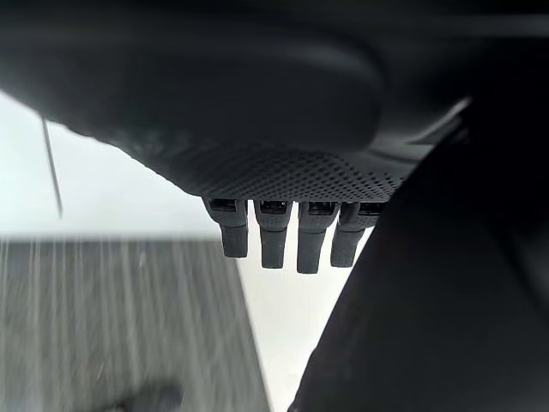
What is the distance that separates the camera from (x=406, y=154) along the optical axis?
0.204 feet

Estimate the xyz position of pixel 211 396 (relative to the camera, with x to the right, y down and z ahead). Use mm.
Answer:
(-178, 425, 615)

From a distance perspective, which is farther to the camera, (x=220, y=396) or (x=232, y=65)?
(x=220, y=396)

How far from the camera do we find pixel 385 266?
0.197 ft

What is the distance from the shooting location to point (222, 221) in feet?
0.433

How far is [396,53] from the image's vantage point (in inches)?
1.68

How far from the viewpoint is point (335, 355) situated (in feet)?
0.216

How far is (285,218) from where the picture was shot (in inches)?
4.88

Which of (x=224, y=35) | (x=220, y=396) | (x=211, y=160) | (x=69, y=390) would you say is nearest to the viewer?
(x=224, y=35)

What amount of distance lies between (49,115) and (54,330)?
65.0 centimetres

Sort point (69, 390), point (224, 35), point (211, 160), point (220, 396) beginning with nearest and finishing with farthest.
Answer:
point (224, 35), point (211, 160), point (69, 390), point (220, 396)

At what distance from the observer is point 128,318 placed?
0.576 meters

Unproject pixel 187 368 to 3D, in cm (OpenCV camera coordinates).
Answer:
(-23.1, 35.4, 60.5)

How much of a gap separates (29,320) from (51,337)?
51 mm

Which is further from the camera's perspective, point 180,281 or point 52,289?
point 180,281

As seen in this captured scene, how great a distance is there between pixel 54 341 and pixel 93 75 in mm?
667

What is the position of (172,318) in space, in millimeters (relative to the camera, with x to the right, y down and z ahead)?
(-274, 245, 627)

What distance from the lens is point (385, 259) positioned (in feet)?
0.199

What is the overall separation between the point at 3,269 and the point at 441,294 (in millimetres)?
723

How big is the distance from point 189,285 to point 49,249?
0.295m

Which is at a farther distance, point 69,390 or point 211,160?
point 69,390

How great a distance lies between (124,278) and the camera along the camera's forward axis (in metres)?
0.596

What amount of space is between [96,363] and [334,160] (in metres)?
0.678
